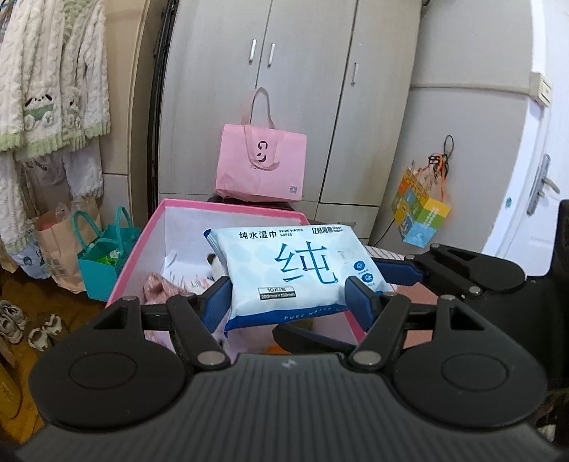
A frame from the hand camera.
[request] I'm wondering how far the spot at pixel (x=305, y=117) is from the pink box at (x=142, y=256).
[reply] 35.5 inches
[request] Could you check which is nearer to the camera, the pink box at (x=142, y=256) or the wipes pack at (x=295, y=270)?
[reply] the wipes pack
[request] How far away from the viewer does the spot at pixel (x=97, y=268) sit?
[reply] 28.4 inches
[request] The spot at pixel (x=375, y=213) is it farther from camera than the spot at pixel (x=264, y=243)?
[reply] yes
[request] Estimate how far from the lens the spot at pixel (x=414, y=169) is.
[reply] 38.4 inches
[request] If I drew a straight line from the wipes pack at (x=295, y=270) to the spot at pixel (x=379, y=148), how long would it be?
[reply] 44.8 inches
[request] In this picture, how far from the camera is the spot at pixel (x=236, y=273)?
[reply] 5.6 inches
